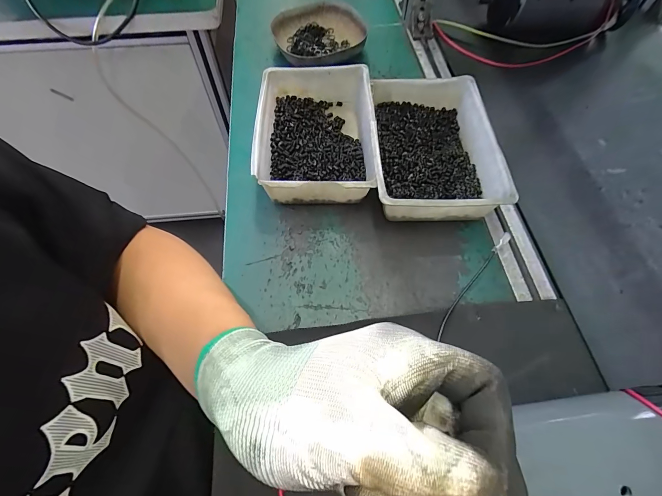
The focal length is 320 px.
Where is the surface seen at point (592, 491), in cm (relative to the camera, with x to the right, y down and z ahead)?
(15.4, 14.4, 18.9)

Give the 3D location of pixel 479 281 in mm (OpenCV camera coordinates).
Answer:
(156, 35, 335)

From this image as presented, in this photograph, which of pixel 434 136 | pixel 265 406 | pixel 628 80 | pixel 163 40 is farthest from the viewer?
pixel 163 40

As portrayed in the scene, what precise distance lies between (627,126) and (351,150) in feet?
1.244

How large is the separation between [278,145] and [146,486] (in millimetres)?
354

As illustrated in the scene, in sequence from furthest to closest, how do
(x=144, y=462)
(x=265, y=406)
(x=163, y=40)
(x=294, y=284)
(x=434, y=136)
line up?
(x=163, y=40)
(x=434, y=136)
(x=294, y=284)
(x=144, y=462)
(x=265, y=406)

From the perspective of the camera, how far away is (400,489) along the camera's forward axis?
105 millimetres

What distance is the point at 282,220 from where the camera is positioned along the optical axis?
377mm

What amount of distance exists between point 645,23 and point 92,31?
97.0 cm

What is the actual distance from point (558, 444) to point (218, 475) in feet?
0.825

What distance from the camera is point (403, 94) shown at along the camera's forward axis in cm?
41.7

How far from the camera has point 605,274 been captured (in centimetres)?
33.8

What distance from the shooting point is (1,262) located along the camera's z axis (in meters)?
0.167

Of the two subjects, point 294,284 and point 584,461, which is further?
point 294,284

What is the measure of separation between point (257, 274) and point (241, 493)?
0.191 meters

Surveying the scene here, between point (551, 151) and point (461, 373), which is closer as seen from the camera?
point (461, 373)

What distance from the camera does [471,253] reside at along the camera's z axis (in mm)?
350

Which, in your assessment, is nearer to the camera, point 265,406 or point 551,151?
point 265,406

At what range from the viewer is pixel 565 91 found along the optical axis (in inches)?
18.40

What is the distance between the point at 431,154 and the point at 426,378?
32.5 cm

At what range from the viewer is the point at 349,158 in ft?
1.290

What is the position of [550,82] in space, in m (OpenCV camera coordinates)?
(0.326, -0.247, 0.477)

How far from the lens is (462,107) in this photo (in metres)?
0.412
